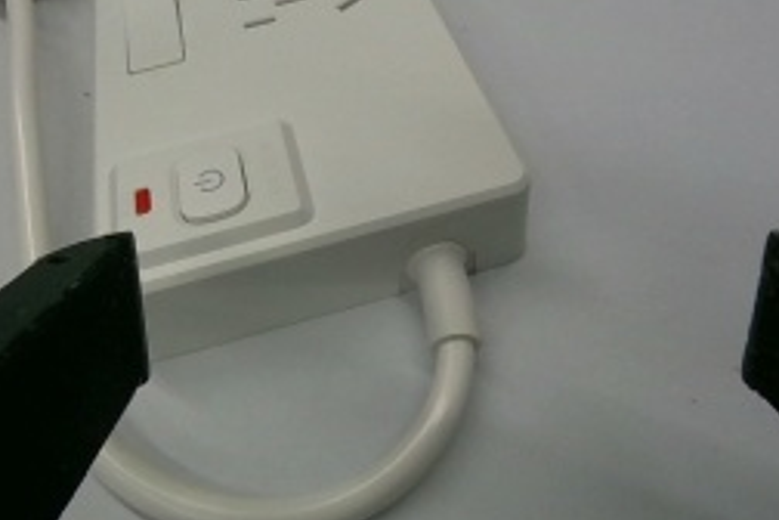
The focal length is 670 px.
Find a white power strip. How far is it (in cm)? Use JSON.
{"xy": [307, 156], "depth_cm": 13.8}
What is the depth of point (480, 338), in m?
0.125
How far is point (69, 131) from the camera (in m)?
0.187
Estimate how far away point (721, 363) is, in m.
0.129
